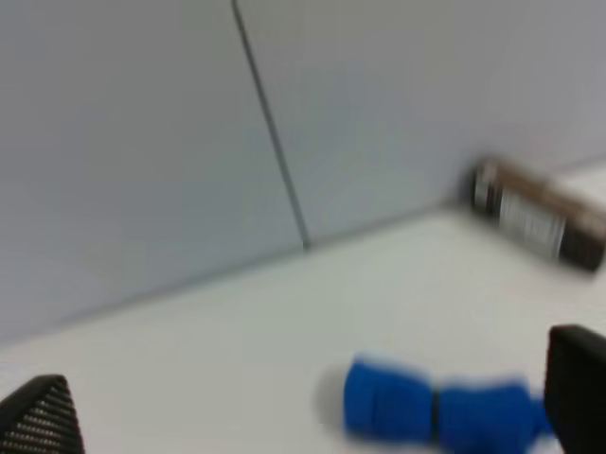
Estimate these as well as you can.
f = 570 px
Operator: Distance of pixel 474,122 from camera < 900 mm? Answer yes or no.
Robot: Yes.
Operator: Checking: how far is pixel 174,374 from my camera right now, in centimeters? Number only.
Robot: 57.2
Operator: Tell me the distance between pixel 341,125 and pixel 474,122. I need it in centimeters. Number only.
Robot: 15.2
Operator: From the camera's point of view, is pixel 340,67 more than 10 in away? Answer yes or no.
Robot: Yes.
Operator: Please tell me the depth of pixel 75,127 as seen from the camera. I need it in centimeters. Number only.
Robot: 50.6
